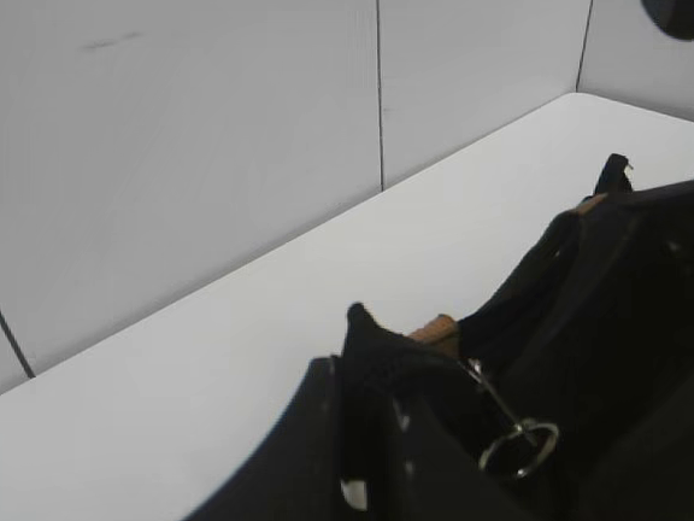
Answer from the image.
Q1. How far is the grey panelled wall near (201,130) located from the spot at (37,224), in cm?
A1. 13.1 centimeters

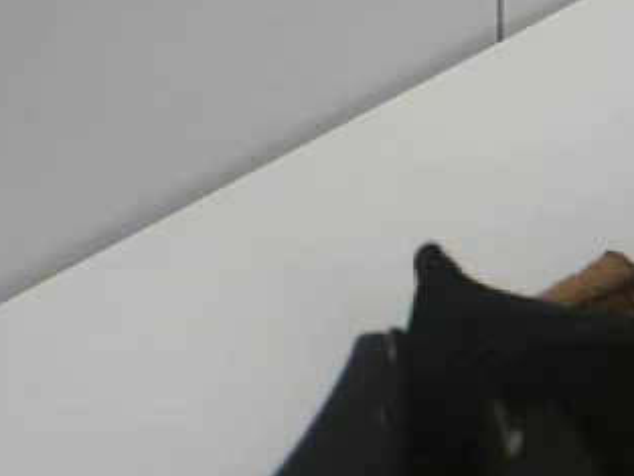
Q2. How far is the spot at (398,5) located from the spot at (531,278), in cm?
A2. 17.7 centimeters

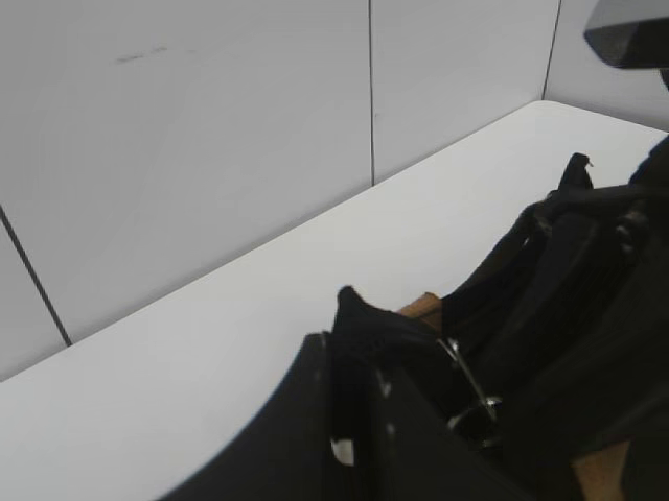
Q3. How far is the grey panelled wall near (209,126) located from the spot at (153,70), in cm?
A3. 6.7 centimeters

